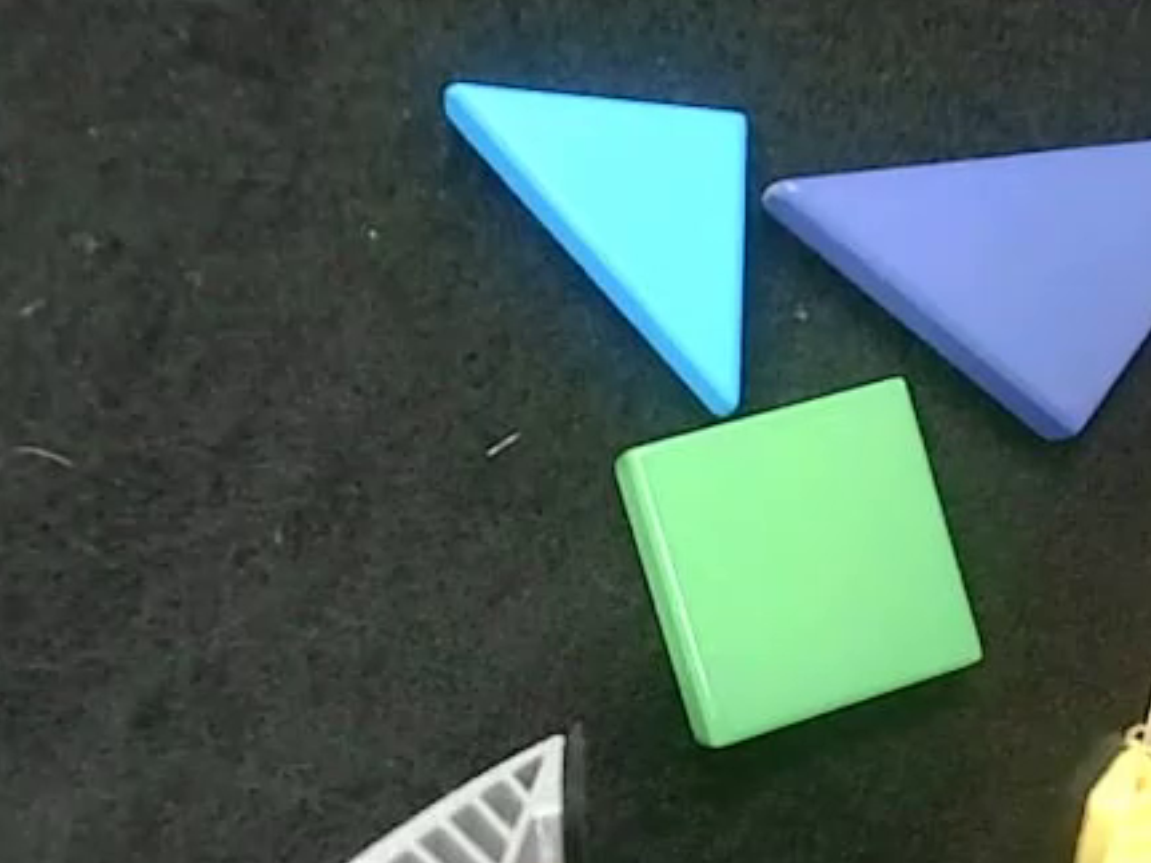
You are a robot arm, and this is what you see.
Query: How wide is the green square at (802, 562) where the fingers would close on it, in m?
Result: 0.036 m, roughly.
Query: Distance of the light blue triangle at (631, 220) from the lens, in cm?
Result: The camera is 13.6 cm from the light blue triangle at (631, 220).
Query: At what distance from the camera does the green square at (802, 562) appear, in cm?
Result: It's 13.9 cm away.
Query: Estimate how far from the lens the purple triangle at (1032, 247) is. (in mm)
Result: Close to 144 mm.
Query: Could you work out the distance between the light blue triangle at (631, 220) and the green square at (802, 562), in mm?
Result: About 43 mm.
